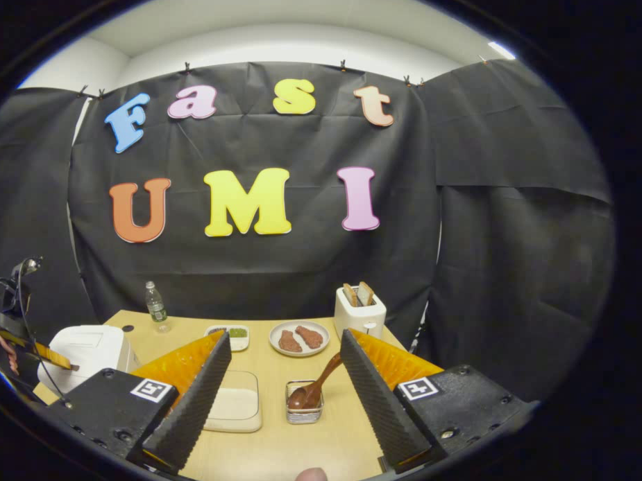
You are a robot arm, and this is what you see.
What depth would a depth sensor at the camera report for the surface at (x=108, y=218)?
(A) 1071 mm
(B) 630 mm
Answer: (B)
depth of the wooden spoon at (x=315, y=385)
(A) 346 mm
(B) 671 mm
Answer: (A)
How do the surface at (x=193, y=210) and the surface at (x=259, y=406) compare, which is closer to the camera?
(A) the surface at (x=259, y=406)
(B) the surface at (x=193, y=210)
Answer: (A)
Estimate how far from the lens the surface at (x=225, y=89) is.
(A) 160 mm
(B) 749 mm
(C) 268 mm
(D) 448 mm
Answer: (B)
